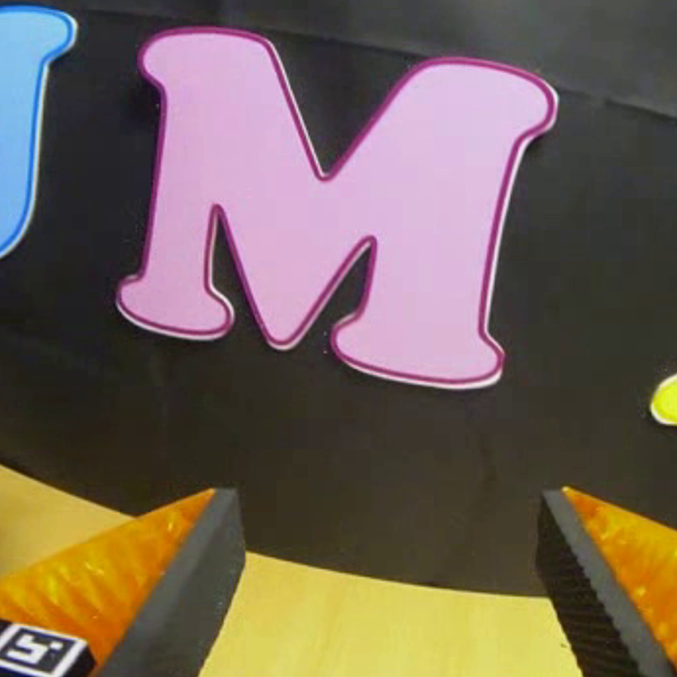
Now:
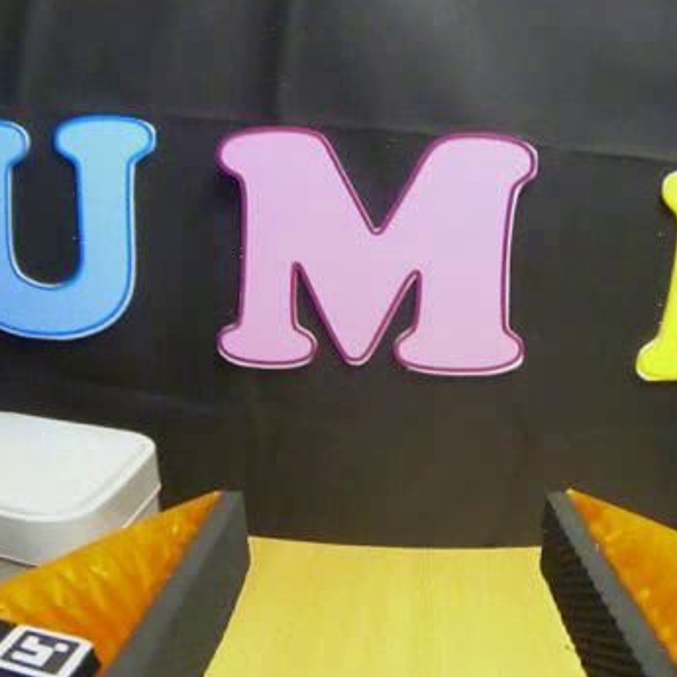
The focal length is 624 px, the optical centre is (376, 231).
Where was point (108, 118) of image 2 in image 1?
[31, 10]
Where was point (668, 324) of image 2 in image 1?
out of view
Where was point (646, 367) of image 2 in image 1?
[664, 407]
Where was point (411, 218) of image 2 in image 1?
[372, 164]
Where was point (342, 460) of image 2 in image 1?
[253, 462]
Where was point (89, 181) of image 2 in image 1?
out of view
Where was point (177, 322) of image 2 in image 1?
[76, 264]
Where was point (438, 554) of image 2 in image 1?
[360, 587]
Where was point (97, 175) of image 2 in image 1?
[8, 75]
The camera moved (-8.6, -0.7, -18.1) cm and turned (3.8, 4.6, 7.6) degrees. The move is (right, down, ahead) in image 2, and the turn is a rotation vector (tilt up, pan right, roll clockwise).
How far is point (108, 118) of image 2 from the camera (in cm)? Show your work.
Same point in image 1: (31, 10)
Lens distortion: too large to triangulate
Estimated depth ≈ 66.1 cm
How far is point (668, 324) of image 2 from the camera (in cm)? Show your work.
Same point in image 1: out of view, so can't triangulate
Estimated depth ≈ 69.8 cm
